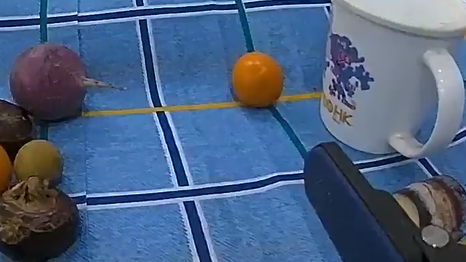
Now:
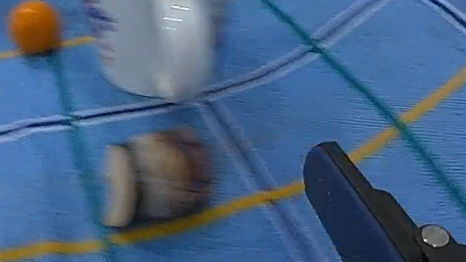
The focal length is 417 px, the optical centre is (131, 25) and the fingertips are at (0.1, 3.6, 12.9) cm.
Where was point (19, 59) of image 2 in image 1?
[239, 110]
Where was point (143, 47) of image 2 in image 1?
[396, 107]
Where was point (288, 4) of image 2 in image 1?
out of view
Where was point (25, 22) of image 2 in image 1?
[253, 74]
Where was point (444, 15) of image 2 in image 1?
out of view
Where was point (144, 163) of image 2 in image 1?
[429, 207]
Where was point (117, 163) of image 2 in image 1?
[407, 208]
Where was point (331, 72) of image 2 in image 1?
out of view
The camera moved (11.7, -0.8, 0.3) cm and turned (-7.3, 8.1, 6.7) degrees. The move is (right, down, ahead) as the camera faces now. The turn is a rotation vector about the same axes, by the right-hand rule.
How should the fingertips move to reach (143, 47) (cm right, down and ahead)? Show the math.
In image 1: (396, 107)
Lens distortion: too large to triangulate
Estimated depth ≈ 22.1 cm
Right of the camera = (x − centre x) × depth ÷ focal length = (143 − 131) × 22.1 ÷ 417 = 0.6 cm
Down from the camera = (y − centre y) × depth ÷ focal length = (47 − 25) × 22.1 ÷ 417 = 1.2 cm
Offset = (right, down, depth) − fingertips = (0.6, 1.2, 22.1) − (0.1, 3.6, 12.9) = (0.5, -2.4, 9.2) cm
Would the fingertips close on that exact spot? no
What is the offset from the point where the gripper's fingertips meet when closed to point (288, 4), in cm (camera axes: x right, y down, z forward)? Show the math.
In image 1: out of view, so can't triangulate
Estimated depth ≈ 27.5 cm
Right of the camera ≈ 10.9 cm
Down from the camera ≈ -1.4 cm
Offset = (right, down, depth) − fingertips = (10.9, -1.4, 27.5) − (0.1, 3.6, 12.9) = (10.8, -5.0, 14.6) cm
Would the fingertips close on that exact spot? no
